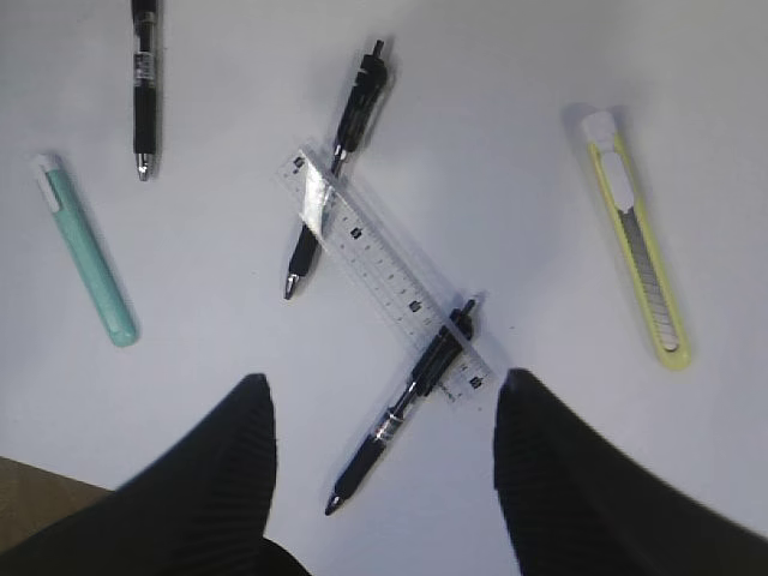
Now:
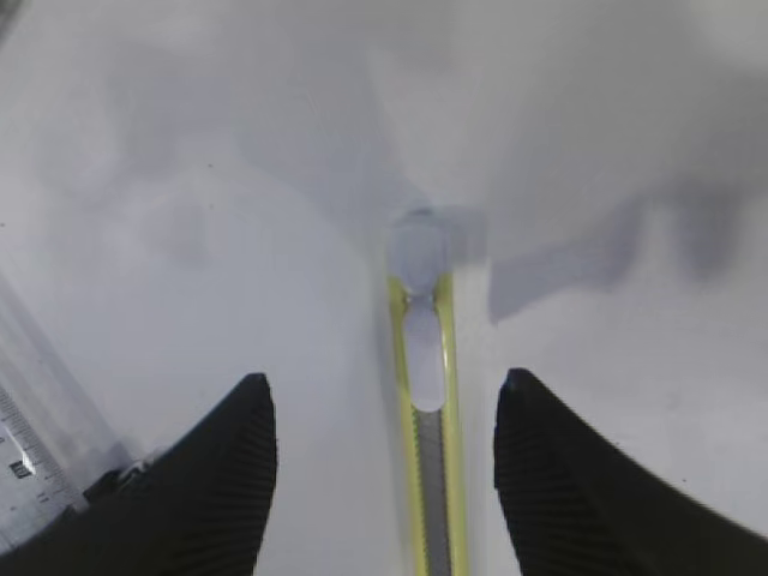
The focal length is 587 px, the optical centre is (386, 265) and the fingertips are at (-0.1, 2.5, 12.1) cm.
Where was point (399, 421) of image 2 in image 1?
[609, 220]
